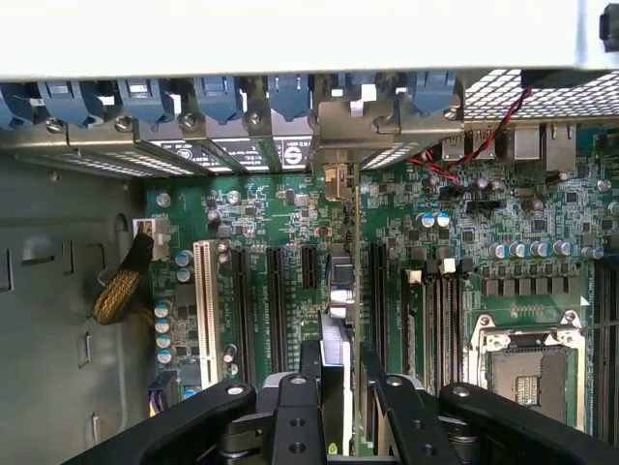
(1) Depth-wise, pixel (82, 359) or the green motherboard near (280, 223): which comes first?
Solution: pixel (82, 359)
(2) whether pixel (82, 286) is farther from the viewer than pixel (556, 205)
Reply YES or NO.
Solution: NO
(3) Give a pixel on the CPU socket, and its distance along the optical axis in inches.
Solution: (526, 372), 9.3in
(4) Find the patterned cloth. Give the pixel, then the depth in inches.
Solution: not in frame
